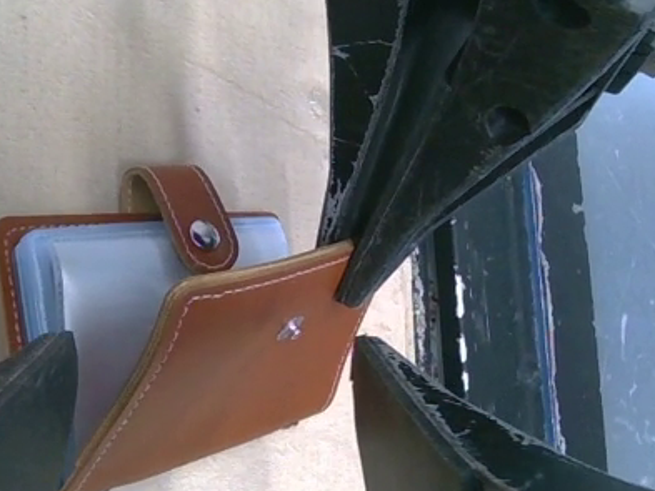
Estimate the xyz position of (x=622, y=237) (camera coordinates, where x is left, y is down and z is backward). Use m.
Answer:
(-0.168, -0.005, -0.431)

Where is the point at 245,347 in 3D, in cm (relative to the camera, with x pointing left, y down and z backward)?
(2.0, 2.4, -16.7)

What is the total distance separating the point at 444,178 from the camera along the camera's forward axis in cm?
14.9

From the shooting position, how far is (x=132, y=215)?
8.15 inches

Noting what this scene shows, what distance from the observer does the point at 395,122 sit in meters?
0.15

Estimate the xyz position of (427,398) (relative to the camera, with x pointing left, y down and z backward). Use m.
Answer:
(-0.014, 0.023, -0.109)

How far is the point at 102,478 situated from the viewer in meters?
0.17

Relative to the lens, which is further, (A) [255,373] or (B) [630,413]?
(B) [630,413]

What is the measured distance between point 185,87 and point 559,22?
0.15 m

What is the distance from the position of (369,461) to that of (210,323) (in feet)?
0.14

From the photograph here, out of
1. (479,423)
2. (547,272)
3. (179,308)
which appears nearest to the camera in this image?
(479,423)

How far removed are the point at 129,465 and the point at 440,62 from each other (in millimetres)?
117

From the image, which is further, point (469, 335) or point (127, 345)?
point (469, 335)

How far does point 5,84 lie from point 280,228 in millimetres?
95

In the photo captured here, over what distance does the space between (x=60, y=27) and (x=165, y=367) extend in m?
0.12

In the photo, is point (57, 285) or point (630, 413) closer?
point (57, 285)

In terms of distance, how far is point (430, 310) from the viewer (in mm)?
316

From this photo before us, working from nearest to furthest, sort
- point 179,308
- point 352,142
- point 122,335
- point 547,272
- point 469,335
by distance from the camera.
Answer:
point 179,308
point 352,142
point 122,335
point 469,335
point 547,272

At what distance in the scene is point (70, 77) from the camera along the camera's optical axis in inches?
8.15

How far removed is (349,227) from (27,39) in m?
0.11

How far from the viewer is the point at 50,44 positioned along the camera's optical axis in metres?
0.20

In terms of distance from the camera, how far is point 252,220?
8.89 inches

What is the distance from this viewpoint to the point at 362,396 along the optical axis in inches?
5.59
